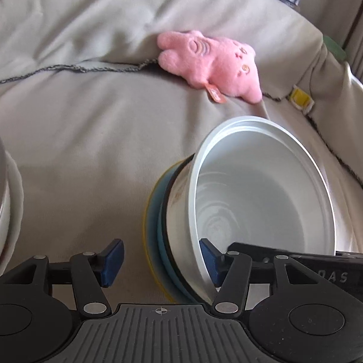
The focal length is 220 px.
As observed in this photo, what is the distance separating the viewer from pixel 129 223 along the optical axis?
0.700ft

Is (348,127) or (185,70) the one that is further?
(348,127)

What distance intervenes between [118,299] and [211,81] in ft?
1.339

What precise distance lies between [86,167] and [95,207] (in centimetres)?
5.1

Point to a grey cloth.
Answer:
[85, 136]

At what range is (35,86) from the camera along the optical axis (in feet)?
0.948

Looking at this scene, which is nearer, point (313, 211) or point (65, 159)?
point (313, 211)

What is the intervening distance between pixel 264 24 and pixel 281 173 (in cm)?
49.0

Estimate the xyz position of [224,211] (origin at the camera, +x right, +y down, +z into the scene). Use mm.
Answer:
(37, 26, 190)

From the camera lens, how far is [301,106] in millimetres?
592

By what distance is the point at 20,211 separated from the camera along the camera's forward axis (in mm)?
147

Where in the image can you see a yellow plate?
[145, 219]

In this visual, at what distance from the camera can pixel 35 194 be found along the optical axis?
194 mm

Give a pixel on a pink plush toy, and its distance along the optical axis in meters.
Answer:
[210, 67], 0.393 meters

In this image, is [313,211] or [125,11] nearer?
[313,211]

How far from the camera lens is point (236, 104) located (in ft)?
1.402

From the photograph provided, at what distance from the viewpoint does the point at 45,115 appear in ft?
0.850

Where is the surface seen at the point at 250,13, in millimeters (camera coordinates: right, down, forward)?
(178, -403, 408)

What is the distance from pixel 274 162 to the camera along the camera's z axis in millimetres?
178

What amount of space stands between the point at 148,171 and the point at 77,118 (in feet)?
0.418
